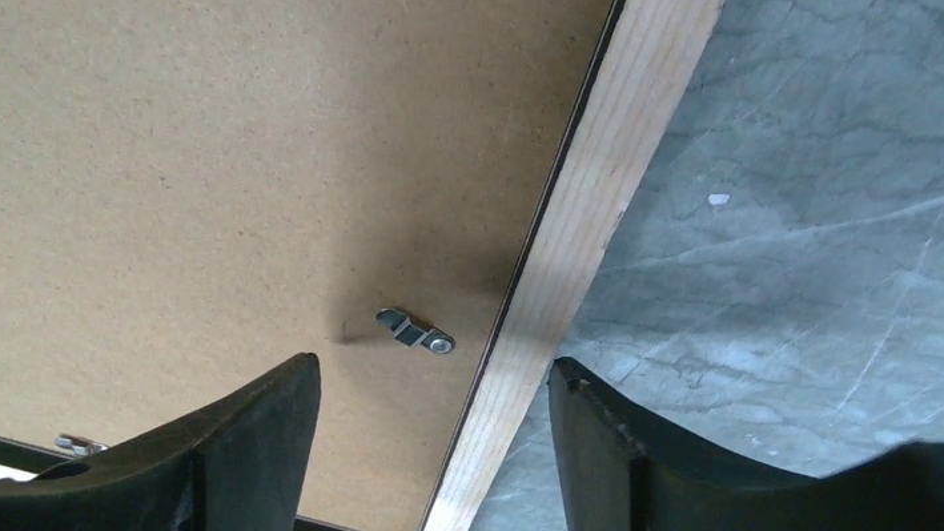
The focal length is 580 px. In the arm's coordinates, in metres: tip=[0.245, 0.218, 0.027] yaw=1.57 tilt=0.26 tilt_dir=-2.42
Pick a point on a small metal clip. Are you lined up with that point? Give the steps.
Small metal clip: at (412, 330)
Going straight down, the gripper lands at: (439, 347)
Gap right in the image ≈ -0.006 m
Gap up in the image ≈ 0.006 m
Image right, in the arm's axes = (cos(yaw), sin(yaw)) = (cos(1.57), sin(1.57)) = (0.001, 1.000)
Image up, in the arm's axes = (-sin(yaw), cos(yaw)) = (-1.000, 0.001)
Move = gap right × image right + gap up × image up = -0.006 × (0.001, 1.000) + 0.006 × (-1.000, 0.001) = (-0.006, -0.006) m
Goal = tip + move = (0.245, 0.218) + (-0.006, -0.006) = (0.239, 0.212) m
Distance to move = √((-0.006)² + (-0.006)²) = 0.008 m
Lined up (within 0.02 m)? 0.008 < 0.02, so yes
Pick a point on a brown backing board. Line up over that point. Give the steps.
Brown backing board: at (208, 164)
Going straight down, the gripper lands at: (439, 347)
Gap right in the image ≈ -0.052 m
Gap up in the image ≈ 0.049 m
Image right, in the arm's axes = (cos(yaw), sin(yaw)) = (cos(1.57), sin(1.57)) = (0.001, 1.000)
Image up, in the arm's axes = (-sin(yaw), cos(yaw)) = (-1.000, 0.001)
Move = gap right × image right + gap up × image up = -0.052 × (0.001, 1.000) + 0.049 × (-1.000, 0.001) = (-0.049, -0.052) m
Goal = tip + move = (0.245, 0.218) + (-0.049, -0.052) = (0.196, 0.166) m
Distance to move = √((-0.049)² + (-0.052)²) = 0.071 m
Lined up already (within 0.02 m)? 0.071 ≥ 0.02, so no
